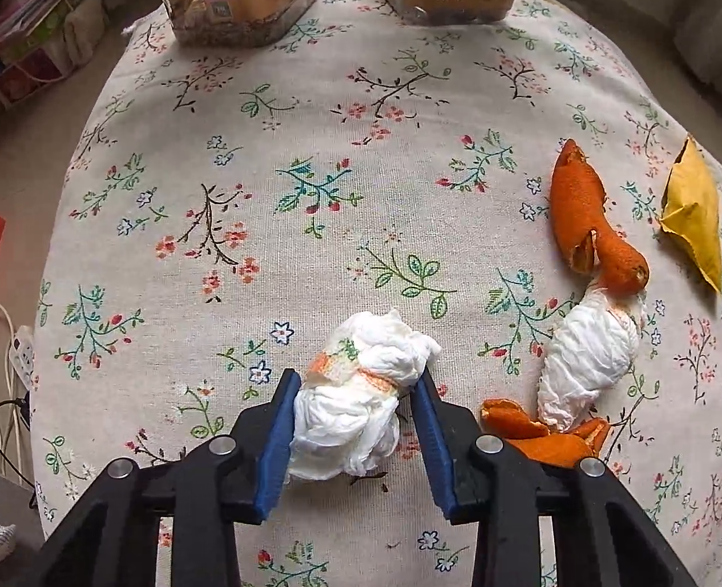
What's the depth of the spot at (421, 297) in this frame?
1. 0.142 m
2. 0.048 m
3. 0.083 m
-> 1. 0.142 m
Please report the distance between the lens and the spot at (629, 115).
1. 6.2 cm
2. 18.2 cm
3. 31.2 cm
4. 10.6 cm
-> 2. 18.2 cm
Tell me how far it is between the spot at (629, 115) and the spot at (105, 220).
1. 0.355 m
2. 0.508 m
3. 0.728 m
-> 1. 0.355 m
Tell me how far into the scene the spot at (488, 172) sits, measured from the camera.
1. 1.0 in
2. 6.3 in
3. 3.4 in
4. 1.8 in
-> 2. 6.3 in
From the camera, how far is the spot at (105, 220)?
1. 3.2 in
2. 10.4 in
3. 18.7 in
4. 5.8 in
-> 4. 5.8 in
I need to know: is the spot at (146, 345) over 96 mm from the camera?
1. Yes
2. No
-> 1. Yes
